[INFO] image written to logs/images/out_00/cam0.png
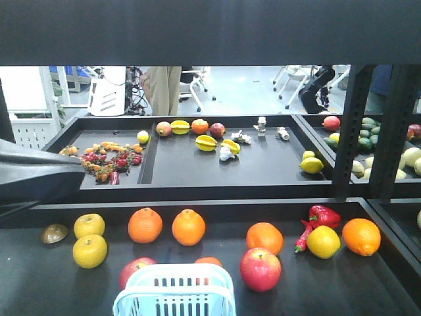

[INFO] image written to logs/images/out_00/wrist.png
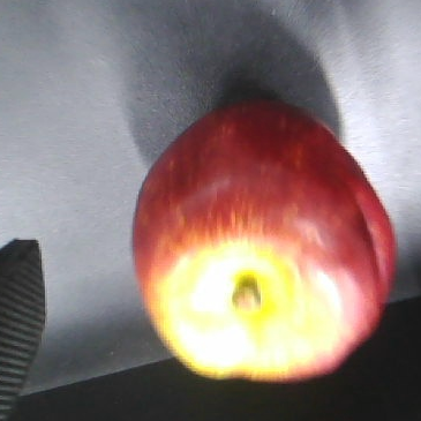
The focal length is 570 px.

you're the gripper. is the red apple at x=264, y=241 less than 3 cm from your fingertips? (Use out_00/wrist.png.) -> yep
